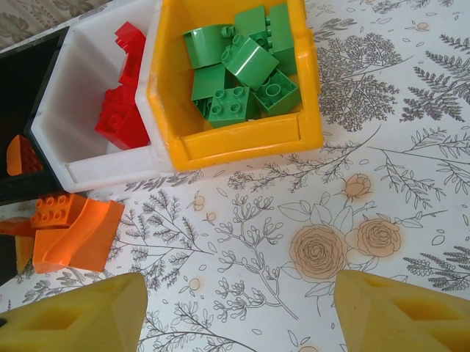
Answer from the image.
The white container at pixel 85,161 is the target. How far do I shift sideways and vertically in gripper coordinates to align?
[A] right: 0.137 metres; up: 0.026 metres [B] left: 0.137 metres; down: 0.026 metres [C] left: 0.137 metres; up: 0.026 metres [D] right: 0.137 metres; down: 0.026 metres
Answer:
[B]
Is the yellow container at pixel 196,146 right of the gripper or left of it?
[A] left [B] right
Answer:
[A]
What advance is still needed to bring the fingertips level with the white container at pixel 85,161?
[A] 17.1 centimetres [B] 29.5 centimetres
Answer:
[A]
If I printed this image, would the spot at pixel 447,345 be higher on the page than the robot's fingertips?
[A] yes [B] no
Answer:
[B]
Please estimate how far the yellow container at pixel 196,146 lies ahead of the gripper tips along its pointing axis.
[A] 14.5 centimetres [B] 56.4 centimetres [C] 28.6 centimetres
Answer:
[A]
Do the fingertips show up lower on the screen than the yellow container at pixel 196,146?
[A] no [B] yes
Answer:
[B]
